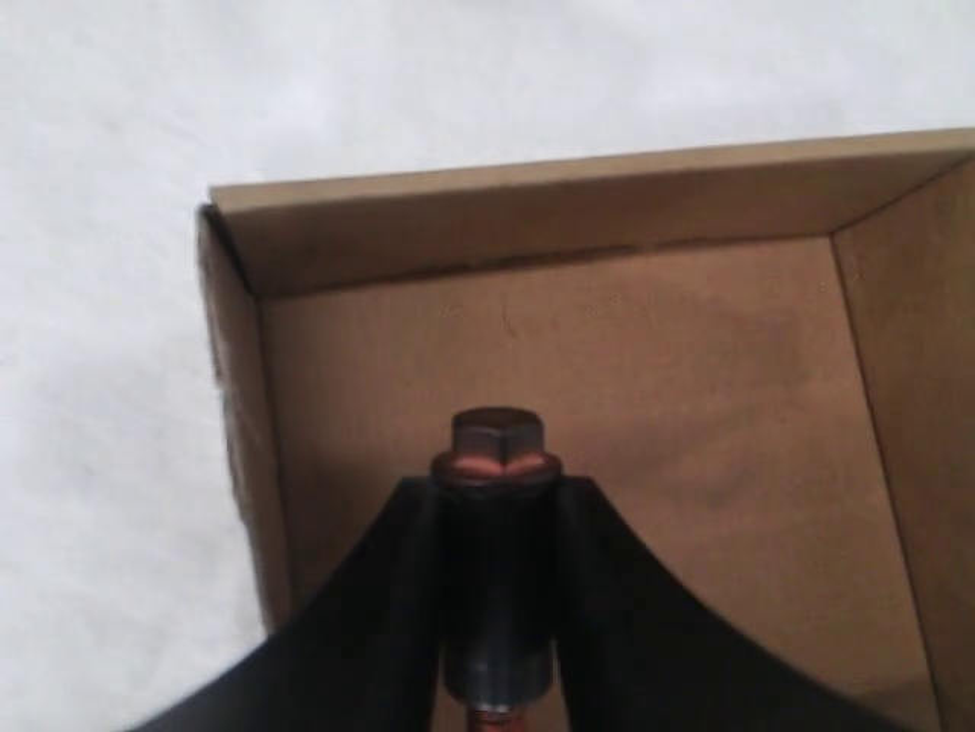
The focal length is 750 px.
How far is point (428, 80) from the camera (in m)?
0.179
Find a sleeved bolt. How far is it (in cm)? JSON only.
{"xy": [497, 597], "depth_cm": 10.5}
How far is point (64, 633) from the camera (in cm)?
14.7
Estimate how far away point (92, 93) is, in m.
0.163
